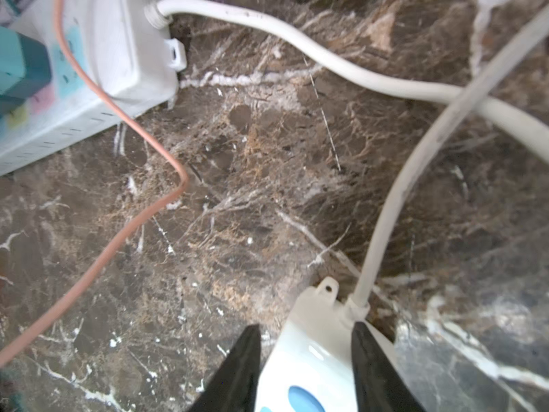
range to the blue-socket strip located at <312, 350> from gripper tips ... 1.1 centimeters
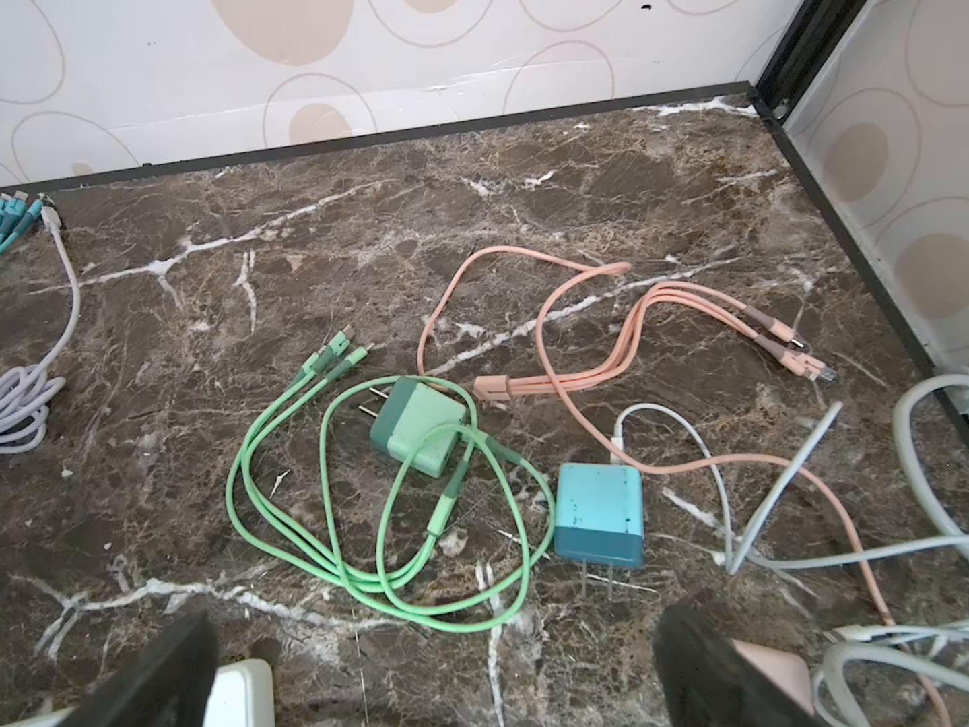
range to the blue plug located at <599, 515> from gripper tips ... 15.7 centimeters
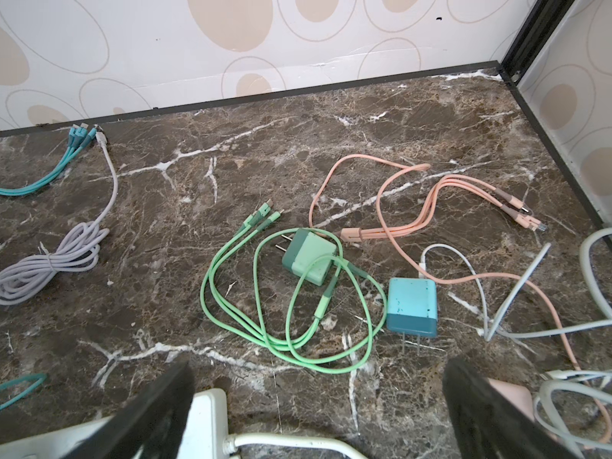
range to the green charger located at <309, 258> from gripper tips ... 16.2 centimeters
